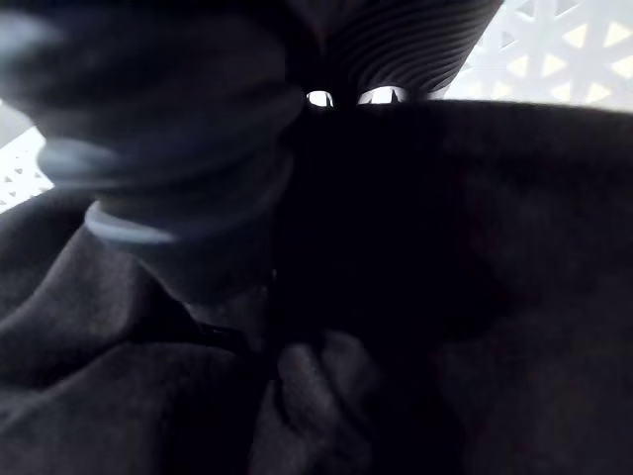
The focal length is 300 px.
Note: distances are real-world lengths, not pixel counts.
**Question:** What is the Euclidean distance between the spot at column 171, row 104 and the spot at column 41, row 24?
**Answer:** Close to 4.8 cm.

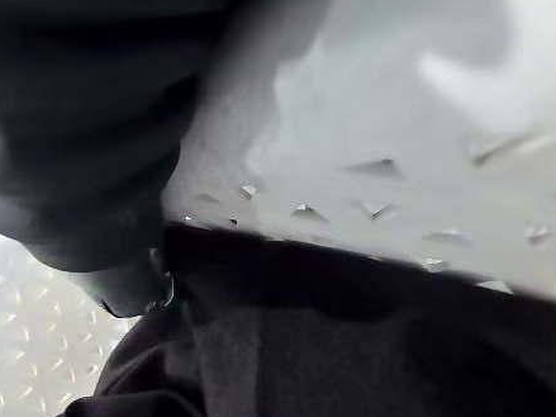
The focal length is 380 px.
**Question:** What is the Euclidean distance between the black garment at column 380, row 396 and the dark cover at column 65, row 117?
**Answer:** Close to 6.5 cm.

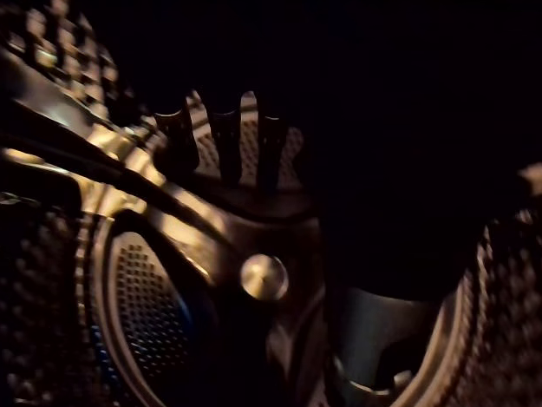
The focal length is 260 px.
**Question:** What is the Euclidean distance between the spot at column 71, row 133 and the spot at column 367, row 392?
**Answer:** Close to 20.4 cm.

